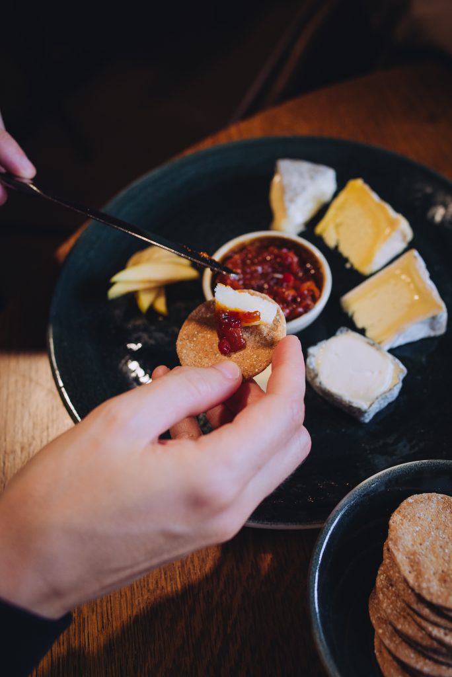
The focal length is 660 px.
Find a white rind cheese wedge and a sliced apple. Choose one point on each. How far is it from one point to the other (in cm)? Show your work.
White rind cheese wedge: pixel (397, 303), depth: about 39.7 cm
Sliced apple: pixel (156, 273), depth: about 41.6 cm
Gap across the image: about 14.9 cm
Depth gap = 41.6 - 39.7 = 1.9 cm
Straight-line distance = sqrt(gap across the image^2 + depth gap^2) = sqrt(14.9^2 + 1.9^2) = 15.0 cm
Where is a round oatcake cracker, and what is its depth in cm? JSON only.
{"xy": [207, 340], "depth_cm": 34.4}
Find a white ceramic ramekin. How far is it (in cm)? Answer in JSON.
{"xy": [289, 238], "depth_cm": 43.2}
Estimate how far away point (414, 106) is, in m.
0.49
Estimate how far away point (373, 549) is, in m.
0.29
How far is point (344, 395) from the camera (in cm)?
36.0
